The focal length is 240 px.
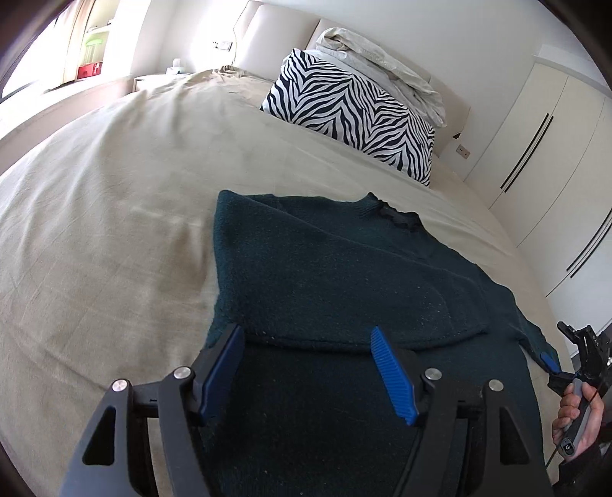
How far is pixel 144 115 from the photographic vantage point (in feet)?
0.993

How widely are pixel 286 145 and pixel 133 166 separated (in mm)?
290

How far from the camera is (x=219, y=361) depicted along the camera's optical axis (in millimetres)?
81

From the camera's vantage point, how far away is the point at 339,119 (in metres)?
0.606

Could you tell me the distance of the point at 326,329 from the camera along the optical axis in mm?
170

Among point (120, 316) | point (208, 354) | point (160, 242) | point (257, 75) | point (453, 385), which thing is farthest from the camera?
point (257, 75)

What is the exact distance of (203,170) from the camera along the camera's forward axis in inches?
10.09

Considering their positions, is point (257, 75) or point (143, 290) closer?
point (143, 290)

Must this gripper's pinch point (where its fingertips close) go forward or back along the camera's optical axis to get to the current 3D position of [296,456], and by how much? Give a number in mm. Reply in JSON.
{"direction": "back", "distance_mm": 27}

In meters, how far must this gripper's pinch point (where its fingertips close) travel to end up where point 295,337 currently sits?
0.030

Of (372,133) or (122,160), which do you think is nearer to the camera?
(122,160)

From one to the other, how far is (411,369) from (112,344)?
0.538 ft

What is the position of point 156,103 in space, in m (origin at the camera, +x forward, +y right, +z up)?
(0.364, -0.347, 0.375)

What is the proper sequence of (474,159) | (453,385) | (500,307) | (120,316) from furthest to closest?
(474,159) > (500,307) > (120,316) > (453,385)

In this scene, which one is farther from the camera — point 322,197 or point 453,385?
point 322,197

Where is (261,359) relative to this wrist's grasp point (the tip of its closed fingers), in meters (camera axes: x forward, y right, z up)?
(0.009, -0.028, -0.027)

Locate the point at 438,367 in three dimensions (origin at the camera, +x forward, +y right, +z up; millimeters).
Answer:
(190, 134, -104)

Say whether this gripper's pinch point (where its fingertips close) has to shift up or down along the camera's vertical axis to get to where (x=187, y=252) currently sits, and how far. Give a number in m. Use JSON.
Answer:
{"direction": "up", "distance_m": 0.044}

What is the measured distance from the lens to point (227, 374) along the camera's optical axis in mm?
85

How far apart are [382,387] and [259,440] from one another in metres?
0.100

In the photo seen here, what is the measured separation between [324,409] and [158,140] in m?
0.384

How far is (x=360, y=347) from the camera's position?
0.561 ft

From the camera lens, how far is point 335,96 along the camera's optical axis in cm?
57.6

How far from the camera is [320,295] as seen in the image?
193 millimetres

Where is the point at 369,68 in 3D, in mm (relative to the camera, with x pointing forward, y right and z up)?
(642, 248, 754)

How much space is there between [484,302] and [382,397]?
29.3 centimetres

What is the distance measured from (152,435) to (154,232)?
0.156 m
